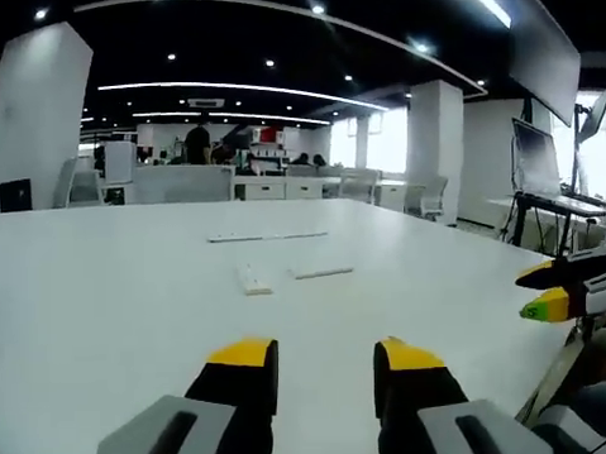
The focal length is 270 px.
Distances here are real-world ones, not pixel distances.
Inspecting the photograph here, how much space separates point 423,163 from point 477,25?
2599 millimetres

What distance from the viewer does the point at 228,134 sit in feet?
19.624

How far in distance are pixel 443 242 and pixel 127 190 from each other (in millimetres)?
2406

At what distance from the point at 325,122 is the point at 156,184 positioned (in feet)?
18.254

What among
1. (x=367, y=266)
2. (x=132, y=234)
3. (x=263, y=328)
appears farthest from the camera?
(x=132, y=234)

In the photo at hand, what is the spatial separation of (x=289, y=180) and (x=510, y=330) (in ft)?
8.858

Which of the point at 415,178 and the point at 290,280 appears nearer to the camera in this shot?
the point at 290,280

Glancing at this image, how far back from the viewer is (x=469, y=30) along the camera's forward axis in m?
2.126

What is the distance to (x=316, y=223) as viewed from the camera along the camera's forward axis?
0.818 meters

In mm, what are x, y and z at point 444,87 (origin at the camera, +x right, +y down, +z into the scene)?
(2438, -2408, 3717)

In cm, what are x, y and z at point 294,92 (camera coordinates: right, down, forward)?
(-22.5, -291.0, 532.0)

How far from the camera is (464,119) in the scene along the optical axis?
467.9 centimetres

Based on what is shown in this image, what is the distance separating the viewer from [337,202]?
129.6cm

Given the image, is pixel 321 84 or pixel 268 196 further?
pixel 321 84

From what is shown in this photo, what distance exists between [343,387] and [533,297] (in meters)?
0.354

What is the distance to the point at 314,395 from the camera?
186 mm

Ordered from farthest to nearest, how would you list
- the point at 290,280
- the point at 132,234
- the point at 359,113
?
the point at 359,113 > the point at 132,234 > the point at 290,280

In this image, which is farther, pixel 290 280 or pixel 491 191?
pixel 491 191

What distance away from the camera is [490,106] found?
159.53 inches

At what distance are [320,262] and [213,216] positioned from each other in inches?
19.99

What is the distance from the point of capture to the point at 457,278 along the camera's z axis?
407 mm

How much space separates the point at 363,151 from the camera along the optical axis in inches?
233.26

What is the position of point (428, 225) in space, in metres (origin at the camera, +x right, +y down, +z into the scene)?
(0.422, -0.001, 0.837)
